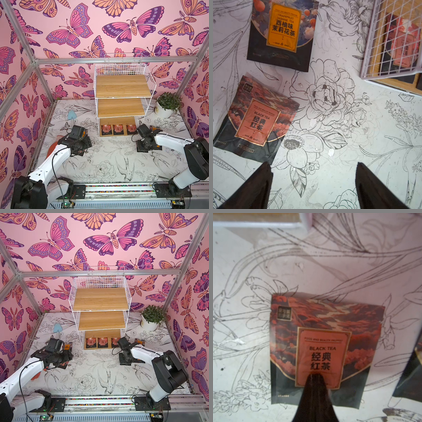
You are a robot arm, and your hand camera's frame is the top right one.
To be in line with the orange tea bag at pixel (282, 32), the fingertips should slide 1.6 inches to the left.
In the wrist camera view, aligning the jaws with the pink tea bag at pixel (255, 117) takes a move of 2.9 inches to the left and 0.2 inches up.
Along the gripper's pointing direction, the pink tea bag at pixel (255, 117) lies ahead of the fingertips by 2.4 inches.
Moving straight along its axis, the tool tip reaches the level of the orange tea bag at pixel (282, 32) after 4.2 inches.
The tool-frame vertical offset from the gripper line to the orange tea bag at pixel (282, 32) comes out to 3.7 inches up.
